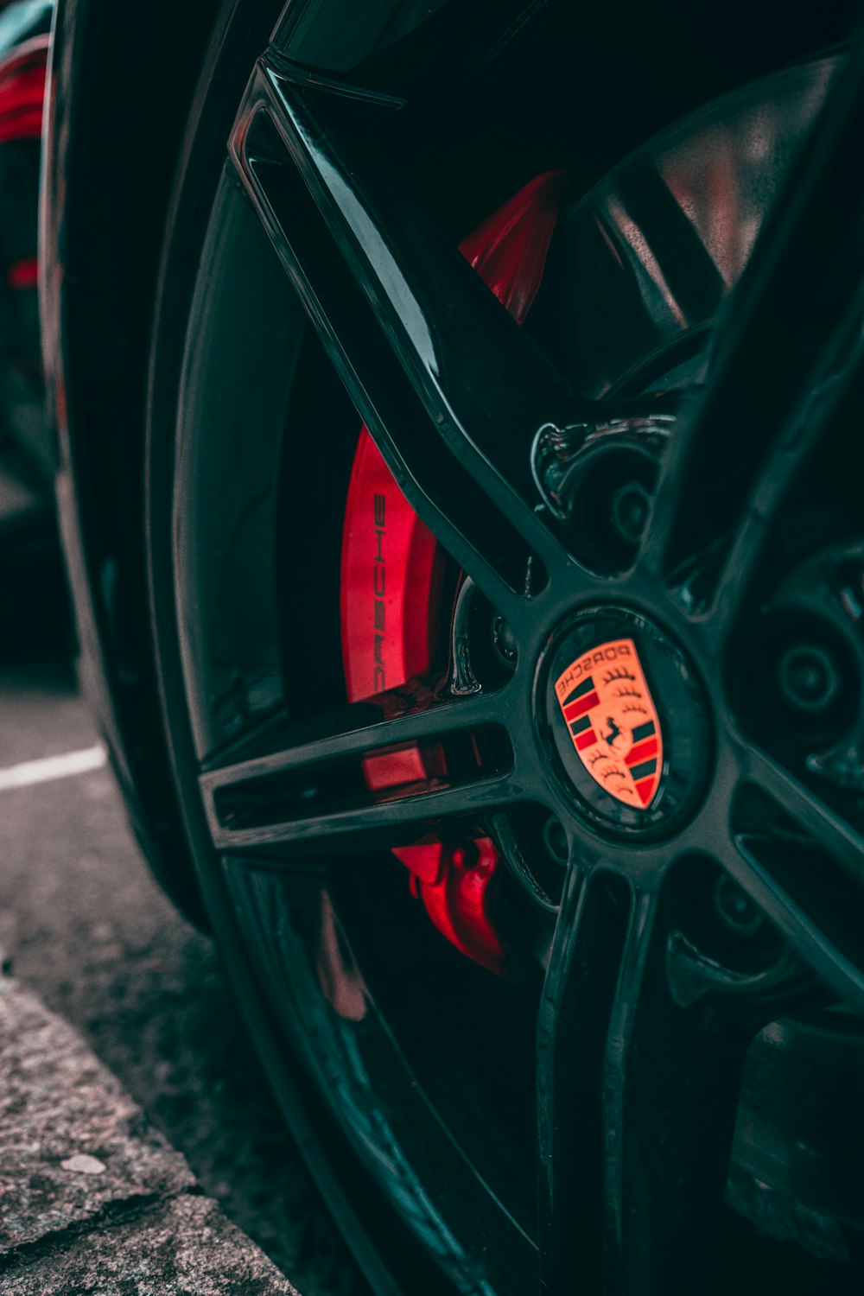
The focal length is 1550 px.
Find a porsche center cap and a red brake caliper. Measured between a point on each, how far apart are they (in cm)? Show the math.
Porsche center cap: at (625, 720), depth ≈ 49.2 cm
Red brake caliper: at (414, 599), depth ≈ 59.7 cm
Gap in the image plane ≈ 8.0 cm
Depth gap = 59.7 - 49.2 = 10.5 cm
Straight-line distance = sqrt(gap in the image plane^2 + depth gap^2) = sqrt(8.0^2 + 10.5^2) = 13.2 cm
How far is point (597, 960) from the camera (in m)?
0.521
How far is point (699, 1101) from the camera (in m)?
0.514
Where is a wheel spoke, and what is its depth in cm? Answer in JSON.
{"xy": [407, 332], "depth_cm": 54.5}
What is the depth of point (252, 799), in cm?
64.5
